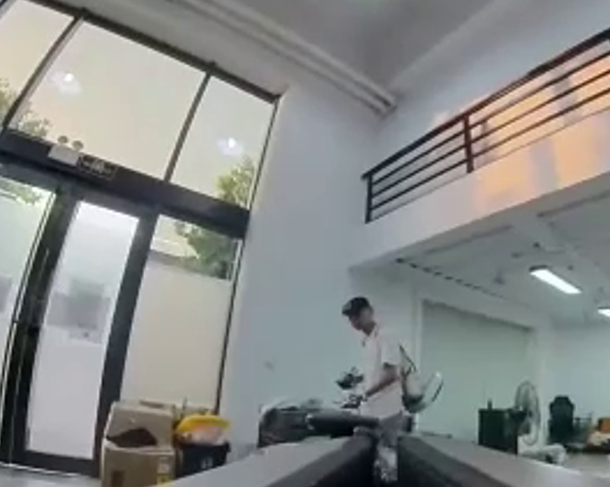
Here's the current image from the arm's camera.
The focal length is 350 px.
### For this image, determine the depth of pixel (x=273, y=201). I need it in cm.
~384.4cm

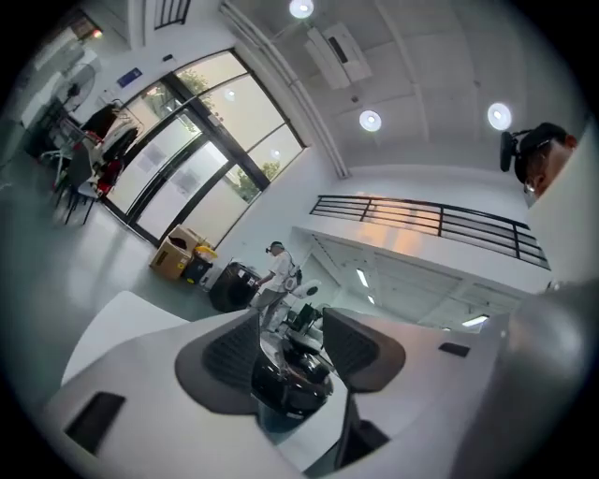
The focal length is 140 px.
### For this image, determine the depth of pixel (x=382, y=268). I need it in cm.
~317.0cm

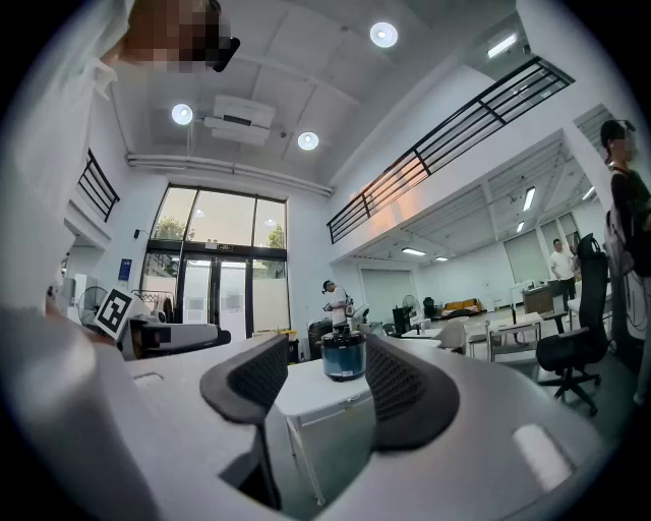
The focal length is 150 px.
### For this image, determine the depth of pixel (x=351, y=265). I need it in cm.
~483.4cm

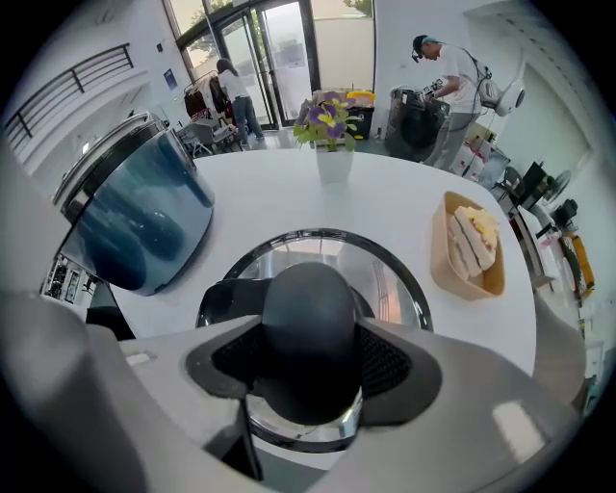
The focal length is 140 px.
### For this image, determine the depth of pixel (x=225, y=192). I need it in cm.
~32.6cm

